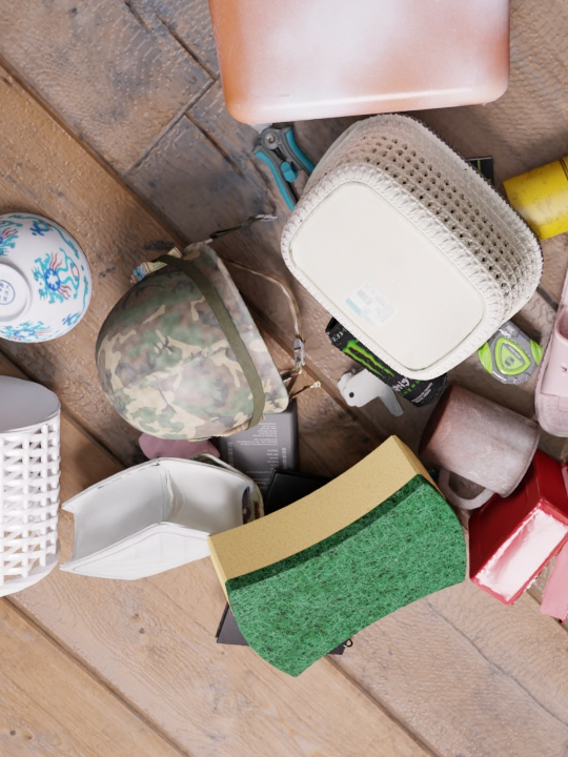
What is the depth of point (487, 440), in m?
0.992
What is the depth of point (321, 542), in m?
0.985
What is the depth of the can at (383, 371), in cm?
102.3
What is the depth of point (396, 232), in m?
0.851
